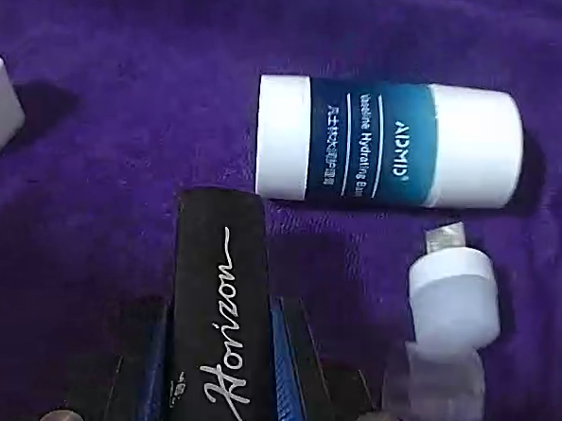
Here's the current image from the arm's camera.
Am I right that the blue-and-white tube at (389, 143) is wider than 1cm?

Yes

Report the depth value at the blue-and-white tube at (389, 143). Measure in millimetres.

Approx. 150mm

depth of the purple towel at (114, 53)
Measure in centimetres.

Approx. 21.7cm

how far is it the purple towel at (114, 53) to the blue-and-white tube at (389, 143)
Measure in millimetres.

Approx. 114mm

